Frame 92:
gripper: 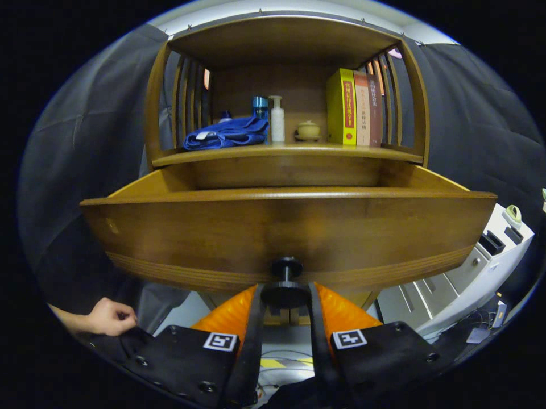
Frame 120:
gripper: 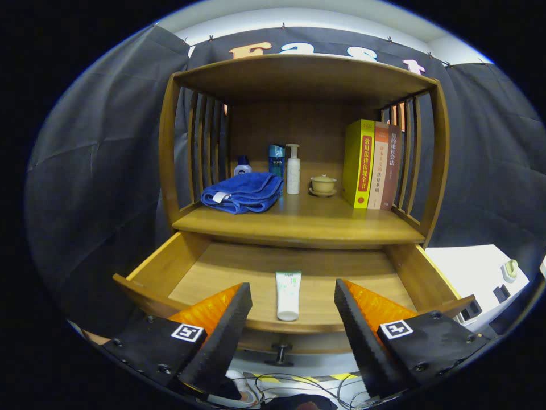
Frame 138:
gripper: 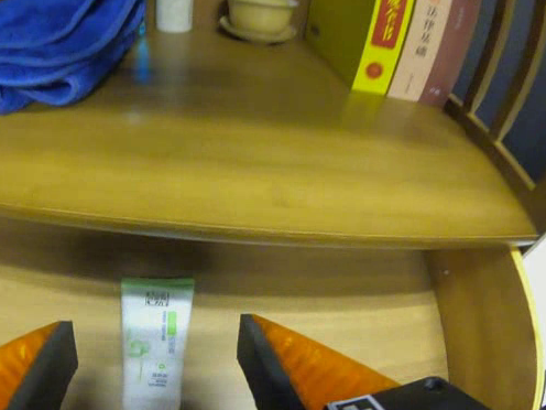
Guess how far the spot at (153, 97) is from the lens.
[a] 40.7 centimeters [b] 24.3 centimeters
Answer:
b
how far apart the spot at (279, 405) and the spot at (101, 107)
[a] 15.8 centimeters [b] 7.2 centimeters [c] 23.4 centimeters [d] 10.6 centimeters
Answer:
c
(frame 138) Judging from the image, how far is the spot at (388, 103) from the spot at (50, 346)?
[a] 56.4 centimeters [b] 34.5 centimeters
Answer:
b
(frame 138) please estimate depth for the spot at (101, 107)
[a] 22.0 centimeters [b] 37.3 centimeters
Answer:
a
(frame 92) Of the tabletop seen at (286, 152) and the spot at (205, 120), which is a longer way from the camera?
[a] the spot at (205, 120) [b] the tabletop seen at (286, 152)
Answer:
a
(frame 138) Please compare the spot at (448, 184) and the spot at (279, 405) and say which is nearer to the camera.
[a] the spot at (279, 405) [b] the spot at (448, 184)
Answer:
a
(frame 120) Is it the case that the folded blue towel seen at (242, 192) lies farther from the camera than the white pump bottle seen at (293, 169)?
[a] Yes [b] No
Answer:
b
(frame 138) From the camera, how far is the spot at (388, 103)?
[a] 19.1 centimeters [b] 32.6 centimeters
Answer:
b
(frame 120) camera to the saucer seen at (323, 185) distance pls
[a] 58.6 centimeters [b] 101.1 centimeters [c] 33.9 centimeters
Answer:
a
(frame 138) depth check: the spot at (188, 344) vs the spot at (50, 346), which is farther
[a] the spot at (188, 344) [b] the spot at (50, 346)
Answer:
a
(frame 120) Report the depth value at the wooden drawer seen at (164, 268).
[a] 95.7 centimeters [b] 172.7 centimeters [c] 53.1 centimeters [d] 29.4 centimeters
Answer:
d
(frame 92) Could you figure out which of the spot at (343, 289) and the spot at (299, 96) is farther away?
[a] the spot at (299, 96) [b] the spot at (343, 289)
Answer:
a
